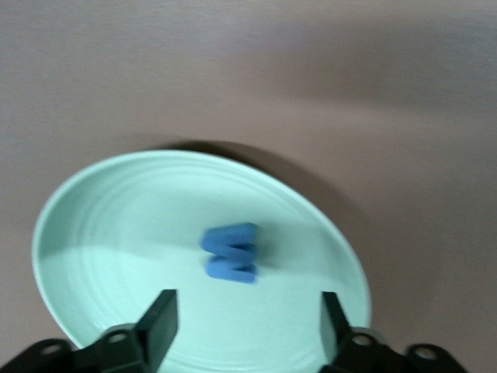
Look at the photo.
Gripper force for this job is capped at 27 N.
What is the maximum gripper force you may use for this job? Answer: 27 N
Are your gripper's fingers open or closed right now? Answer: Open
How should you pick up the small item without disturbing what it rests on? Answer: Pinch its sides gently and lift straight up
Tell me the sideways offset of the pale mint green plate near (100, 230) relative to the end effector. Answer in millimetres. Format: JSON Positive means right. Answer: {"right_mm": -90}
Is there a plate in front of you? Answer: Yes, there is a plate in front of you.
